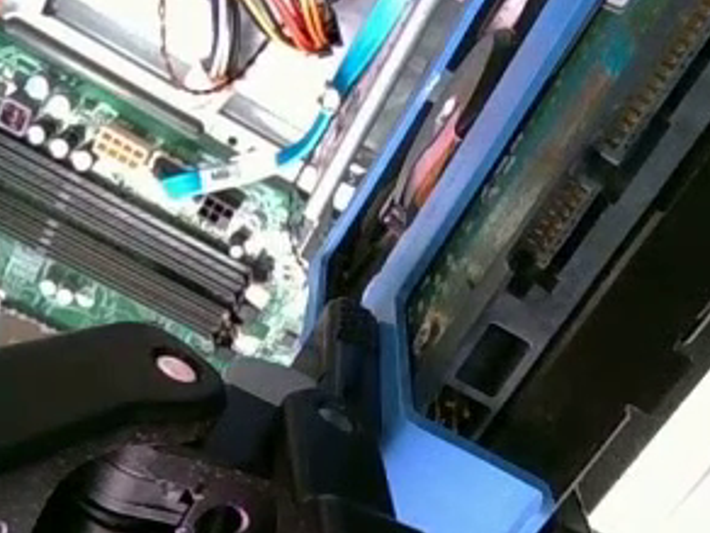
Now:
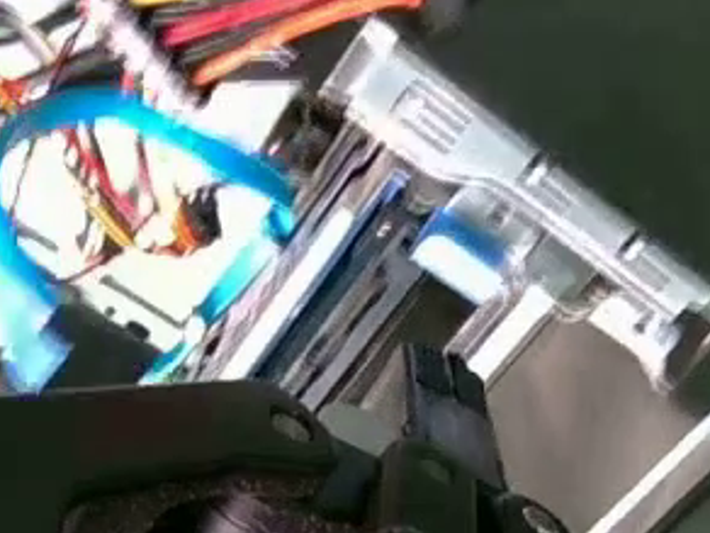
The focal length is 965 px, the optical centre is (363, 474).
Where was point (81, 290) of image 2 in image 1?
[202, 123]
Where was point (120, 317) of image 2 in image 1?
[241, 145]
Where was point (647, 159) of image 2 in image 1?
out of view
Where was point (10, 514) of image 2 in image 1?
on the gripper
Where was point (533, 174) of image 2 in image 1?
out of view
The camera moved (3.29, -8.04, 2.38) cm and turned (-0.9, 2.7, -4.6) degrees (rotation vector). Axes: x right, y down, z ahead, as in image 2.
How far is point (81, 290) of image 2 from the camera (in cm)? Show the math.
Match in image 1: (202, 123)
Lens distortion: small
With the camera's turn undone = (202, 123) rotated by (0.9, -2.7, 4.6) degrees = (184, 89)
Disparity in y = 89 - 290 = -201 px
Pixels from centre = 89 - 474 = -385 px
Depth = (focal length * move down - pixels from centre * move ahead) / disparity = (965 * (-8.04) - (-385) * 2.38) / (-201) = (-7758.6 - (-916.3)) / (-201) = -6842.3 / (-201) = 34.0 cm
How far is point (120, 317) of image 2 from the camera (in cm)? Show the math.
Match in image 1: (241, 145)
Lens distortion: small
With the camera's turn undone = (241, 145) rotated by (0.9, -2.7, 4.6) degrees = (222, 115)
Disparity in y = 115 - 317 = -202 px
Pixels from centre = 115 - 474 = -359 px
Depth = (focal length * move down - pixels from centre * move ahead) / disparity = (965 * (-8.04) - (-359) * 2.38) / (-202) = (-7758.6 - (-854.42)) / (-202) = -6904.18 / (-202) = 34.2 cm
